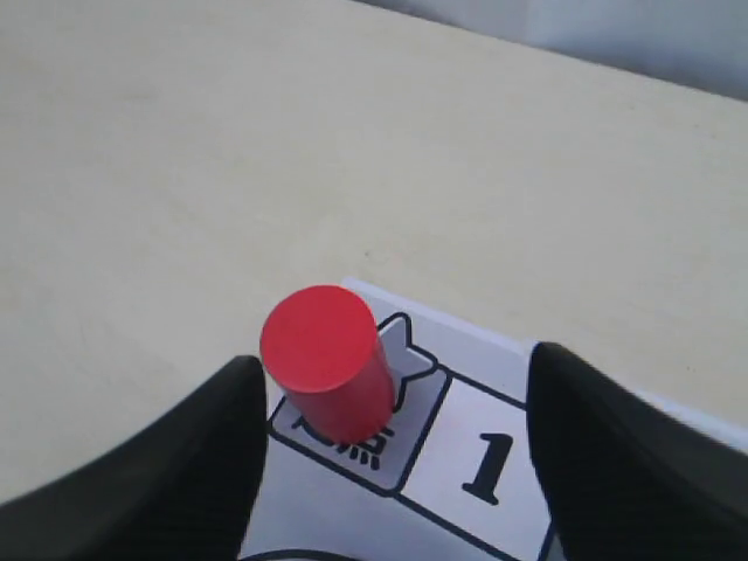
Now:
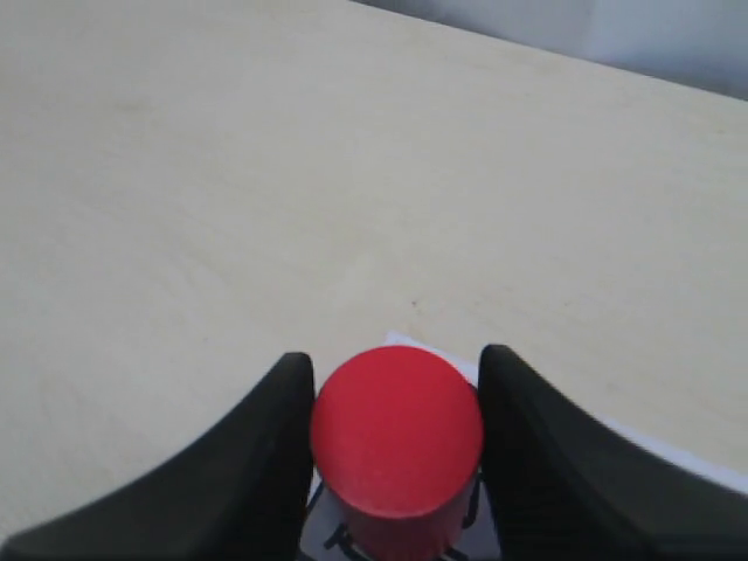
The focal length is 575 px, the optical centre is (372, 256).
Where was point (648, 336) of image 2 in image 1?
[544, 275]
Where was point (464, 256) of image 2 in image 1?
[409, 216]
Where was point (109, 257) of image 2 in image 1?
[131, 221]
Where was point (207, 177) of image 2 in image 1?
[208, 154]
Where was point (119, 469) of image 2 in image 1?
[144, 376]
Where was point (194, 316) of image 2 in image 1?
[198, 265]
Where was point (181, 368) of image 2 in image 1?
[188, 305]
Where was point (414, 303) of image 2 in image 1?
[367, 253]
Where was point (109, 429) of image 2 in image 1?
[135, 349]
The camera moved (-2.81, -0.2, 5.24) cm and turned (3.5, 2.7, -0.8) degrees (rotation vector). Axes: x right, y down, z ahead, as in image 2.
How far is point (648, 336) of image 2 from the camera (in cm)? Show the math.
Same point in image 1: (544, 275)
Lens distortion: small
With the camera's turn undone = (544, 275) rotated by (-3.5, -2.7, 0.8) degrees = (515, 312)
Disparity in x = 515 − 648 = -133 px
Pixels from centre = 515 − 372 = 143 px
Depth = (focal length × move right − pixels from centre × move ahead) ÷ disparity = (575 × (-2.81) − 143 × 5.24) ÷ (-133) = (-1615.75 − 749.32) ÷ (-133) = -2365.07 ÷ (-133) = 17.8 cm
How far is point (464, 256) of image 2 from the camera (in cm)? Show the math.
Same point in image 1: (409, 216)
Lens distortion: small
With the camera's turn undone = (409, 216) rotated by (-3.5, -2.7, 0.8) degrees = (382, 252)
Disparity in x = 382 − 464 = -82 px
Pixels from centre = 382 − 372 = 10 px
Depth = (focal length × move right − pixels from centre × move ahead) ÷ disparity = (575 × (-2.81) − 10 × 5.24) ÷ (-82) = (-1615.75 − 52.4) ÷ (-82) = -1668.15 ÷ (-82) = 20.3 cm
